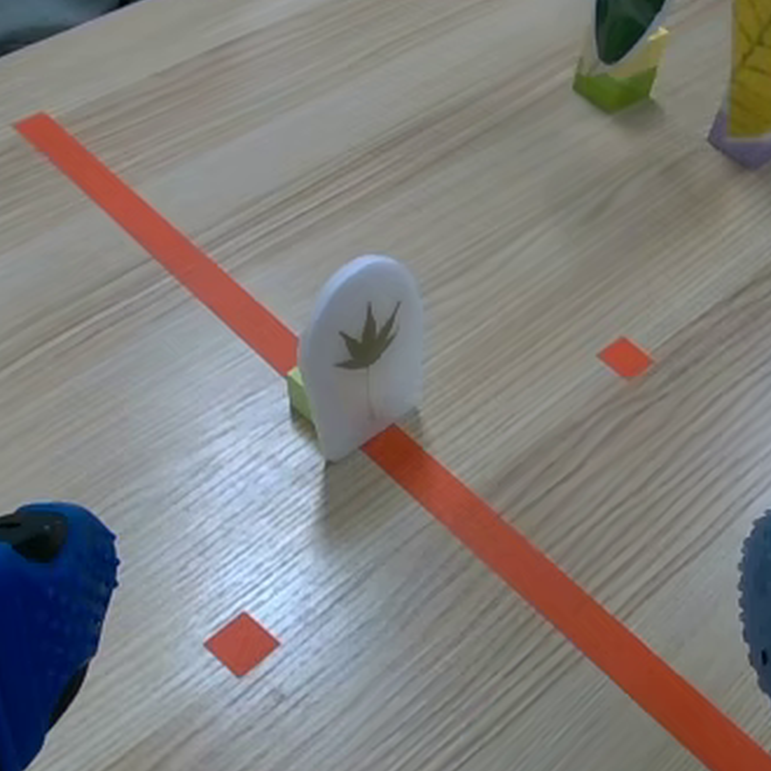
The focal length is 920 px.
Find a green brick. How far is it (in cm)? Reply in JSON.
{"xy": [610, 92], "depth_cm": 50.7}
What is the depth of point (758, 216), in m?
0.464
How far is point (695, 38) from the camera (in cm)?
54.7
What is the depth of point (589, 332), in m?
0.420
